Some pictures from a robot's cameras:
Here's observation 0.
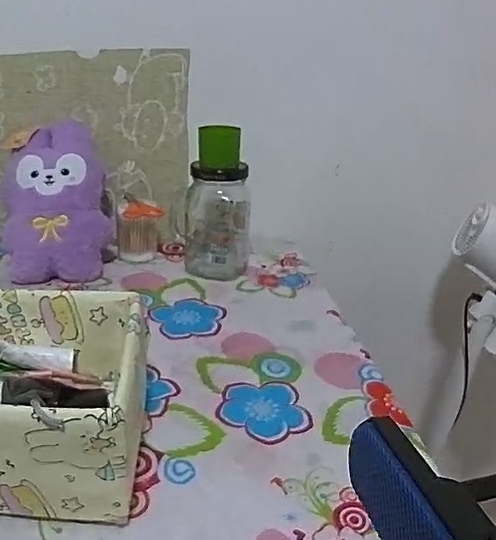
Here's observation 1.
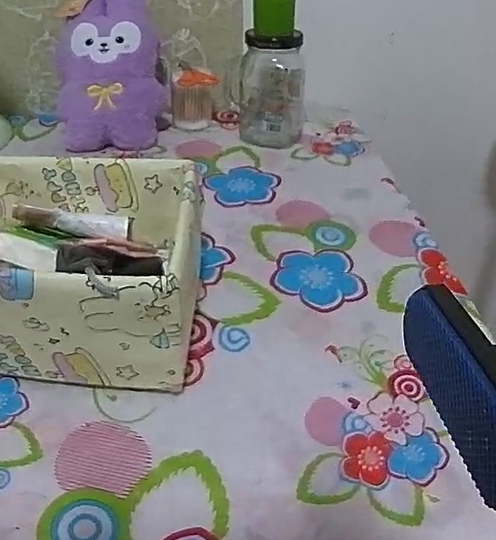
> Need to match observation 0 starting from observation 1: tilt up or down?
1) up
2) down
1)
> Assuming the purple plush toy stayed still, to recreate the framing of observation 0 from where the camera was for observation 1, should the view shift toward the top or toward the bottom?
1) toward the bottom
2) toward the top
2)
